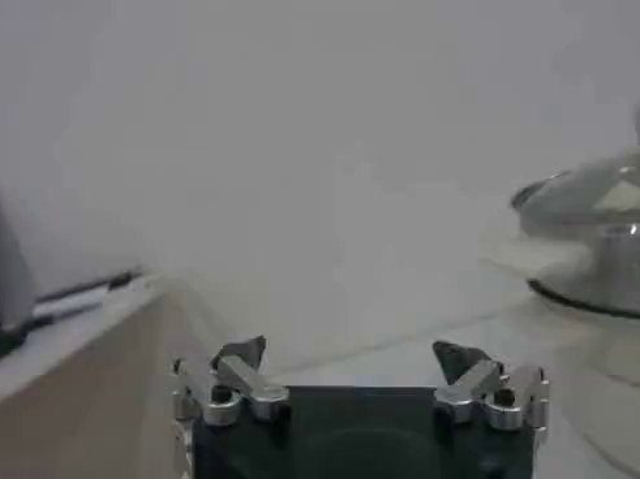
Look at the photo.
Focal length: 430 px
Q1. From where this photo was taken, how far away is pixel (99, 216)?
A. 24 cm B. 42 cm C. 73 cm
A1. C.

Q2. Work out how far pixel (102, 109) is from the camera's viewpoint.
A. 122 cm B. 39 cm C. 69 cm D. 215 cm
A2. C.

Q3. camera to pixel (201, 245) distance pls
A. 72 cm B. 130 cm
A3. A.

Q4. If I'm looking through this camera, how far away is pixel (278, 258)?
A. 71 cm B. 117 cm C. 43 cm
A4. A.

